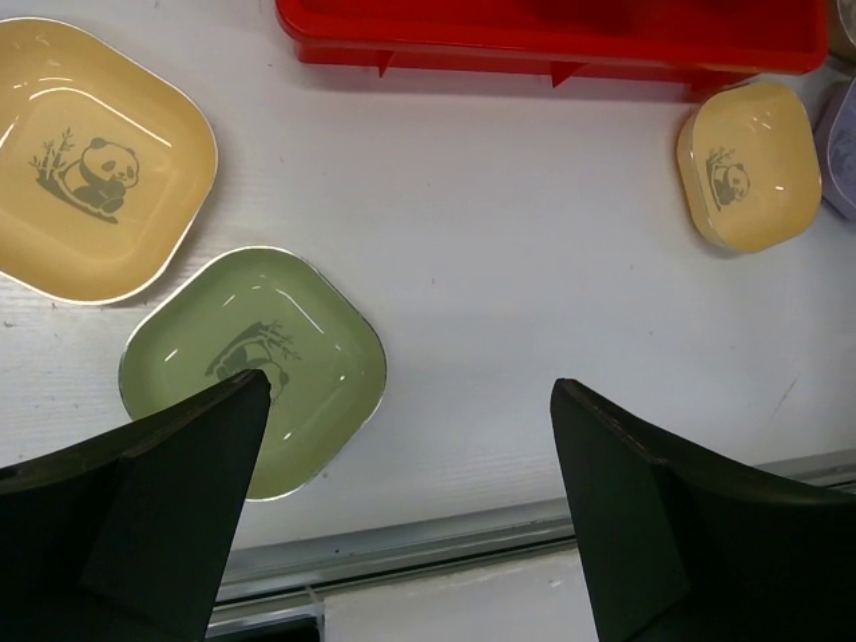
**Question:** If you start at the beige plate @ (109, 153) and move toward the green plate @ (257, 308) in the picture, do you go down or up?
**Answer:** Down.

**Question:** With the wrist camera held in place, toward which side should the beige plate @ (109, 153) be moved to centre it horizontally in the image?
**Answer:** Right.

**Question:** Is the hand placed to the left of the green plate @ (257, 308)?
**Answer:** No.

